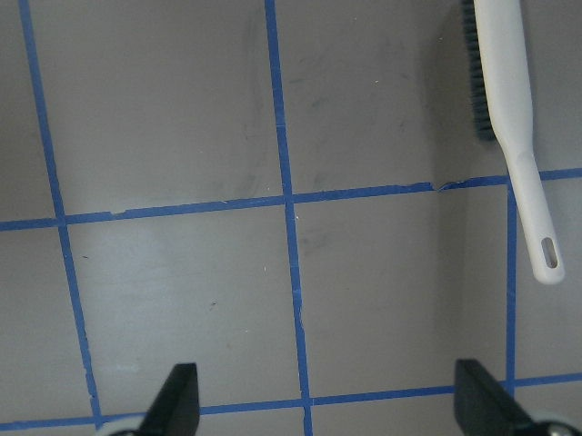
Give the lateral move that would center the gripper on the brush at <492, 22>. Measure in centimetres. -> 16.2 cm to the right
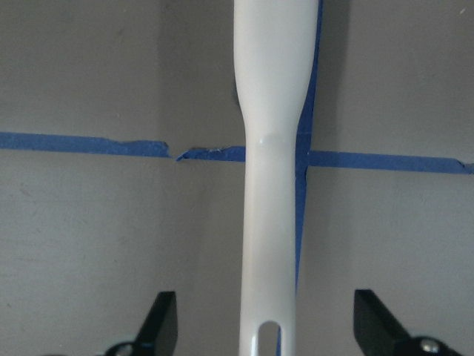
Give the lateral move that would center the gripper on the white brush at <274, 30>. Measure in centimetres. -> 0.4 cm to the right
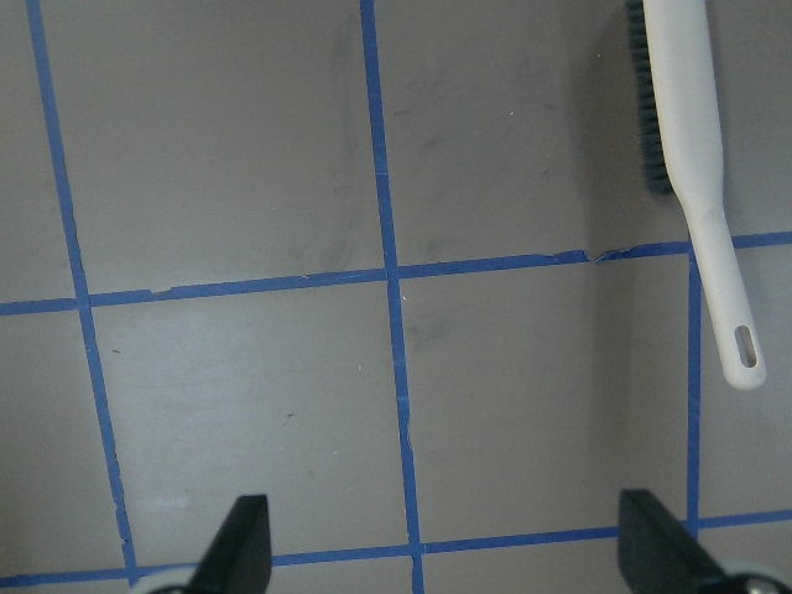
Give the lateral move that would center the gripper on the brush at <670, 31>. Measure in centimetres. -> 16.2 cm to the right
